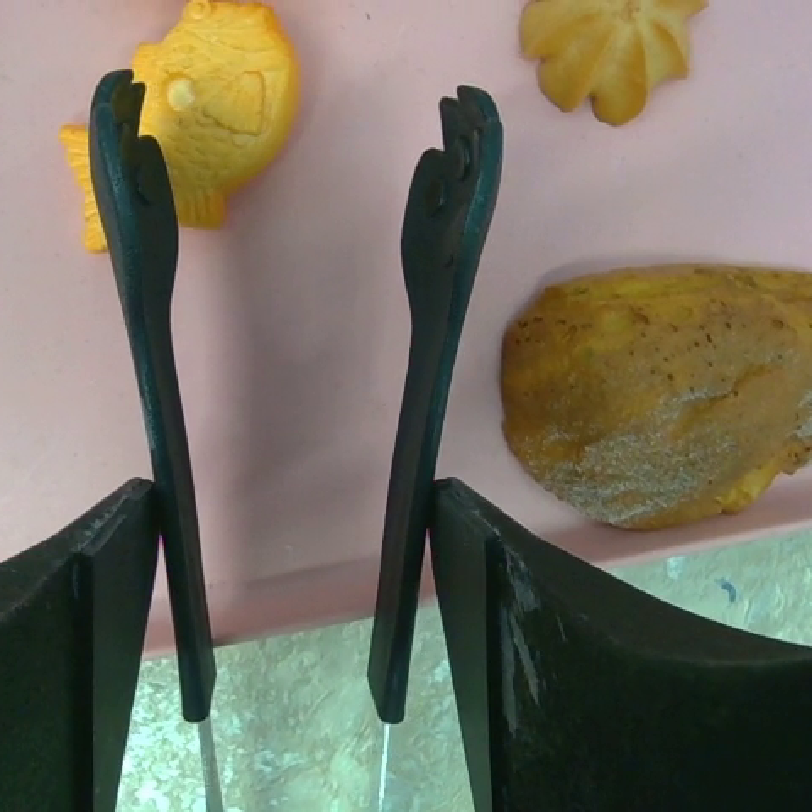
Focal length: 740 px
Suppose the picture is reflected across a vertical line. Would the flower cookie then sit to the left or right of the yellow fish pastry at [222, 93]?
left

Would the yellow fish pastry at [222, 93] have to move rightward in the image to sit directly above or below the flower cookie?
yes

